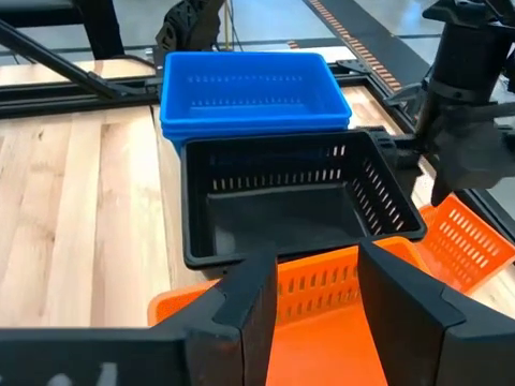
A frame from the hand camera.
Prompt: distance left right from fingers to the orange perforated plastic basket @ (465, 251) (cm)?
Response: Right by 20.3cm

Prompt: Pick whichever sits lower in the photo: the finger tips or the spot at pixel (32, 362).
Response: The spot at pixel (32, 362)

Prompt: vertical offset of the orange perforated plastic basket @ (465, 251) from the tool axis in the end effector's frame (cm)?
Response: Down by 15.6cm

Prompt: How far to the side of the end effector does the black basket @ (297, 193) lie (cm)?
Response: Left by 0.3cm

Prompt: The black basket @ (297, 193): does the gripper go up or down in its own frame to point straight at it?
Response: Down

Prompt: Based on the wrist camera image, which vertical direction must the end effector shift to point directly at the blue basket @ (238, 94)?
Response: Up

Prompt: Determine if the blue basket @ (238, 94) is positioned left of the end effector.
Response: Yes

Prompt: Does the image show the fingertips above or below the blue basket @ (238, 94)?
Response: Below

